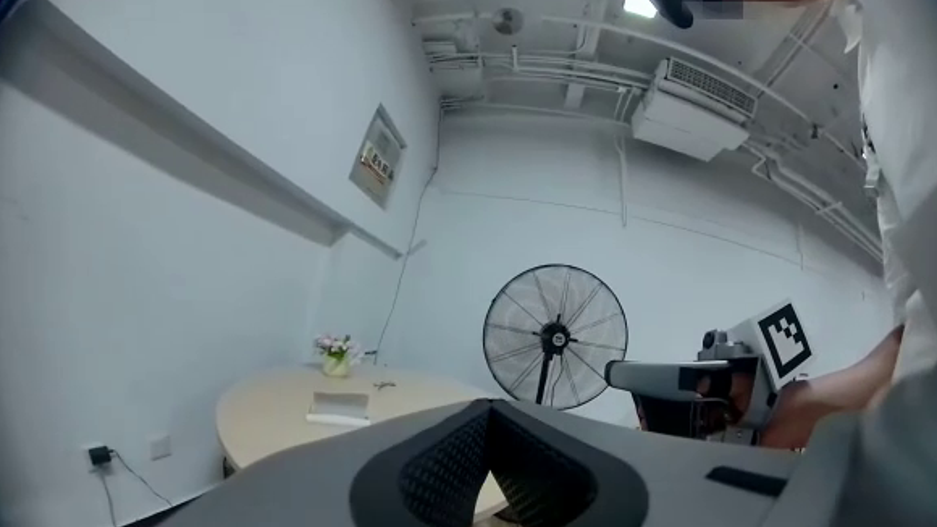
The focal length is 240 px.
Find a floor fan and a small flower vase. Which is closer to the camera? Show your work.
Floor fan: pixel (556, 324), depth ~ 129.1 cm
Small flower vase: pixel (336, 367), depth ~ 85.5 cm
Compare the depths: 85.5 < 129.1
Answer: small flower vase
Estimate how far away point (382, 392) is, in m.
0.848
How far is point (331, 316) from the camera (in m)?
1.270
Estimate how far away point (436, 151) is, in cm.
216.6
